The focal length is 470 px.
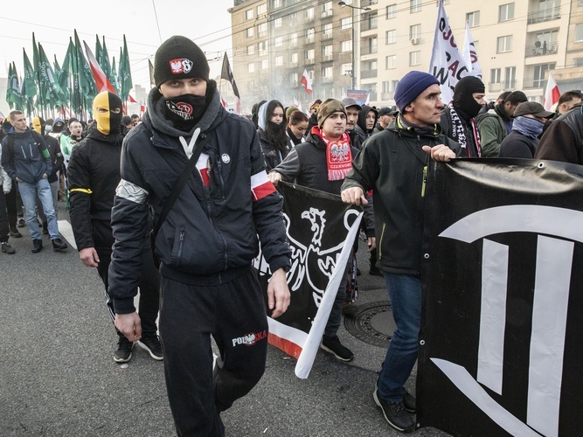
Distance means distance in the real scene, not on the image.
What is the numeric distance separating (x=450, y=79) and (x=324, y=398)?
5180 millimetres

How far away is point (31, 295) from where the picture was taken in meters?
5.28

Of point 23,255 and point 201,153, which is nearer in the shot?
point 201,153

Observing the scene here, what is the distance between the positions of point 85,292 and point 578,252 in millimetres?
4967

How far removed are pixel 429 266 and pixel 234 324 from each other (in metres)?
1.02

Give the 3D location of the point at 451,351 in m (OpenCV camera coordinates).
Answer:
(0.80, 0.67, 2.35)

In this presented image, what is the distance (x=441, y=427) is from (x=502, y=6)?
49112 mm

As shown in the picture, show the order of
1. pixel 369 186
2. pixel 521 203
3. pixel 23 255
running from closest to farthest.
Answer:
pixel 521 203
pixel 369 186
pixel 23 255

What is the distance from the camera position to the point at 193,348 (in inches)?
82.9

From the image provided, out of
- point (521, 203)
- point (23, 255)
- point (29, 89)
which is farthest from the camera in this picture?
point (29, 89)

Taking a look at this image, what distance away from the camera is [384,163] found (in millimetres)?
2744

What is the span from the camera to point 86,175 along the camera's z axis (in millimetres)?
3679

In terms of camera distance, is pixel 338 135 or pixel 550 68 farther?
pixel 550 68

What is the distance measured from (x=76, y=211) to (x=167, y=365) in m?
1.96

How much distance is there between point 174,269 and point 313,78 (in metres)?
65.5

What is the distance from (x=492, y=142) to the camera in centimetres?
570

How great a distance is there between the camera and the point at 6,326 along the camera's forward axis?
442 centimetres

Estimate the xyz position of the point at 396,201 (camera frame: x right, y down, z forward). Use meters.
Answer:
(0.60, -0.10, 2.68)

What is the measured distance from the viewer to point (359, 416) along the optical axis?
2.87 metres

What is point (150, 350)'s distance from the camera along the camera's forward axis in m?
3.79

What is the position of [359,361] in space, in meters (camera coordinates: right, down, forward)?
(0.52, 1.09, 3.59)

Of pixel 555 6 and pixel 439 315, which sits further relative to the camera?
pixel 555 6

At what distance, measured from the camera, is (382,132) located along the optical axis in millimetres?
2797
